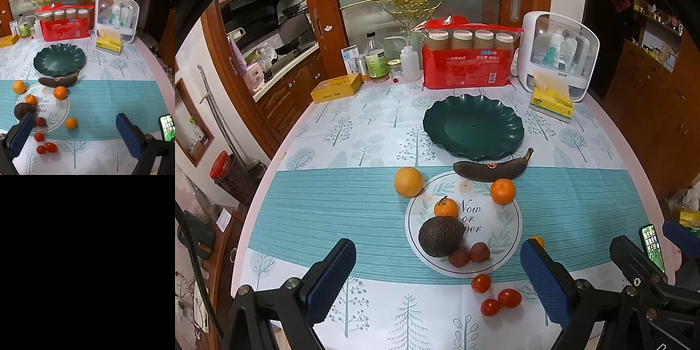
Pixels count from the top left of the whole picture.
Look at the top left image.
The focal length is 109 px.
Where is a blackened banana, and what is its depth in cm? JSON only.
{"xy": [58, 81], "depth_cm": 38.2}
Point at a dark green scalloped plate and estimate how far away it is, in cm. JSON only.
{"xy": [46, 61], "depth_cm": 49.7}
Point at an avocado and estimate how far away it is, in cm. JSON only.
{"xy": [22, 110], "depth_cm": 28.7}
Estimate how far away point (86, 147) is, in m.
0.262
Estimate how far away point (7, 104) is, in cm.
35.9
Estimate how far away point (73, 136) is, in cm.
28.6
